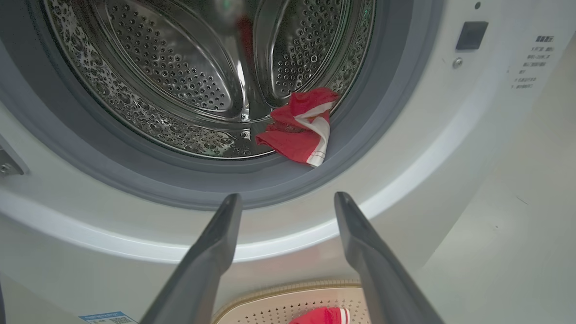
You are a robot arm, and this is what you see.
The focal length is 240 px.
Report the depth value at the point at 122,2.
37.4 centimeters.

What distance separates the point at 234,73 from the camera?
47.6 centimeters.

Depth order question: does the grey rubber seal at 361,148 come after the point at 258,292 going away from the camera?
No.

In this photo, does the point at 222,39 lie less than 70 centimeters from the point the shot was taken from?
Yes.

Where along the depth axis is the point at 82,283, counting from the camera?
26.9 centimeters.

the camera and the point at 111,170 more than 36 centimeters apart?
No.

